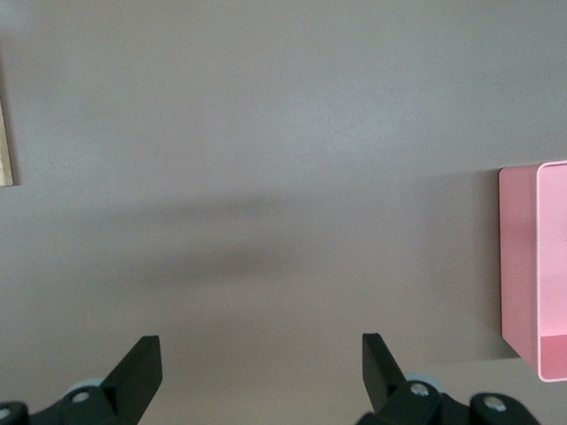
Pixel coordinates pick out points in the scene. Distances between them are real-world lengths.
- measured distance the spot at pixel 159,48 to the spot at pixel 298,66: 0.218 metres
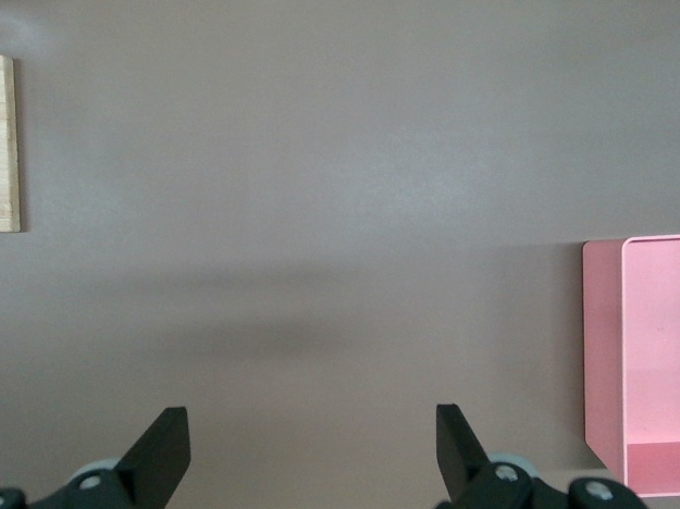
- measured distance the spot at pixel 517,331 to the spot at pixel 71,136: 0.684 metres
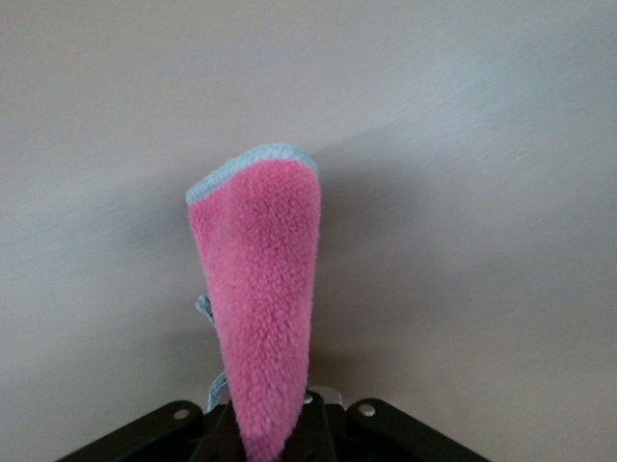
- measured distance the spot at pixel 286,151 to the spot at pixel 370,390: 0.112 metres
